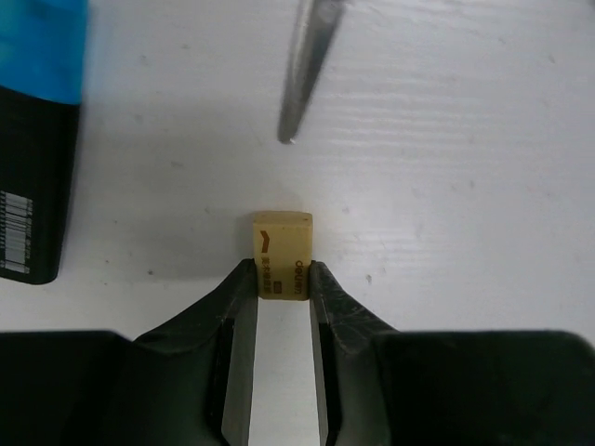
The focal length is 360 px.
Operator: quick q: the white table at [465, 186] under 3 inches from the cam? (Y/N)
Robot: N.
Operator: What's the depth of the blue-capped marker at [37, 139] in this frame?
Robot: 5 inches.
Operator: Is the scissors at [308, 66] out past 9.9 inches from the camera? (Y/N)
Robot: N.
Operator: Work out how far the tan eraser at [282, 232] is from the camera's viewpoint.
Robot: 5 inches.
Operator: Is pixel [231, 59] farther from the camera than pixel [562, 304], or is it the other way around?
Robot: Pixel [562, 304].
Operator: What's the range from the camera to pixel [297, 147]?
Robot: 5 inches.
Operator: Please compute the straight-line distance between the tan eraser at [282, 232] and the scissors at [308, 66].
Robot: 2 inches.
